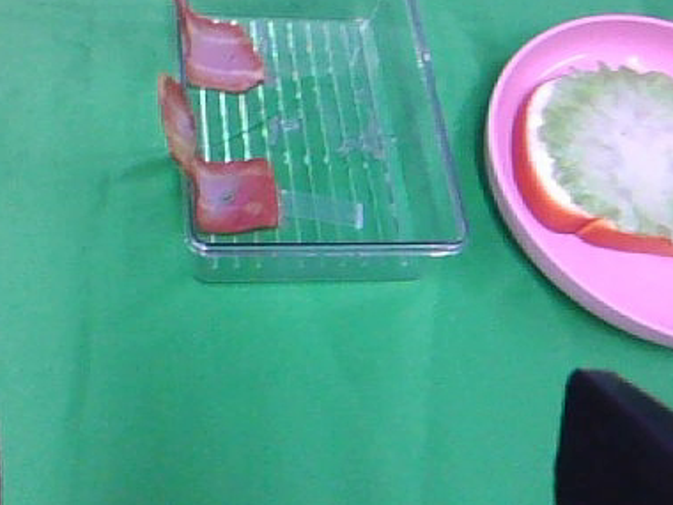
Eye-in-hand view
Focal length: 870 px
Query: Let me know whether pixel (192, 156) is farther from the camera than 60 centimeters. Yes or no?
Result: no
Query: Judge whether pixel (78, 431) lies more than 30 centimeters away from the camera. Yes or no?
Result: yes
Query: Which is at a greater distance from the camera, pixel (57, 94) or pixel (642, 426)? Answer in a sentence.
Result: Pixel (57, 94) is the farther one.
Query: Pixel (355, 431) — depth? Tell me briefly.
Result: Looks like 41.4 centimeters.
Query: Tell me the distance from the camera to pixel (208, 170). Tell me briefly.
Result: 45.3 centimeters, roughly.
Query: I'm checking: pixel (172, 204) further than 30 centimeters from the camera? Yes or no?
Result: yes
